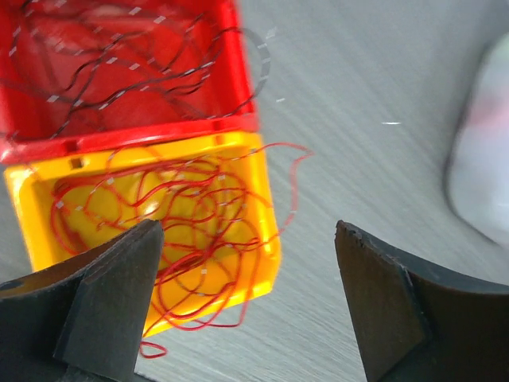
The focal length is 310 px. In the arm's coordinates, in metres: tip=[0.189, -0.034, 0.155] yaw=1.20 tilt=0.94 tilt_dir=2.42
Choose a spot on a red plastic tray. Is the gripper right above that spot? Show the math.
Red plastic tray: at (30, 118)
Where the gripper would land: (182, 212)
Offset right in the picture ≈ -0.110 m
Offset up in the picture ≈ 0.070 m
Picture right, in the arm's axes = (cos(yaw), sin(yaw)) = (cos(1.20), sin(1.20)) = (0.362, 0.932)
Picture up, in the arm's axes = (-sin(yaw), cos(yaw)) = (-0.932, 0.362)
Move = offset right · picture right + offset up · picture up = -0.110 · (0.362, 0.932) + 0.070 · (-0.932, 0.362) = (-0.105, -0.077) m
Target = tip + move = (0.189, -0.034) + (-0.105, -0.077) = (0.084, -0.111) m
Distance to move = √((-0.105)² + (-0.077)²) = 0.130 m
Lined up (within 0.02 m)? 0.130 ≥ 0.02, so no
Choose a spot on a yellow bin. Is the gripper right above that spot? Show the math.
Yellow bin: at (30, 183)
Where the gripper would land: (182, 212)
Offset right in the picture ≈ -0.099 m
Offset up in the picture ≈ 0.024 m
Picture right, in the arm's axes = (cos(yaw), sin(yaw)) = (cos(1.20), sin(1.20)) = (0.362, 0.932)
Picture up, in the arm's axes = (-sin(yaw), cos(yaw)) = (-0.932, 0.362)
Move = offset right · picture right + offset up · picture up = -0.099 · (0.362, 0.932) + 0.024 · (-0.932, 0.362) = (-0.058, -0.084) m
Target = tip + move = (0.189, -0.034) + (-0.058, -0.084) = (0.131, -0.118) m
Distance to move = √((-0.058)² + (-0.084)²) = 0.102 m
Lined up (within 0.02 m)? 0.102 ≥ 0.02, so no
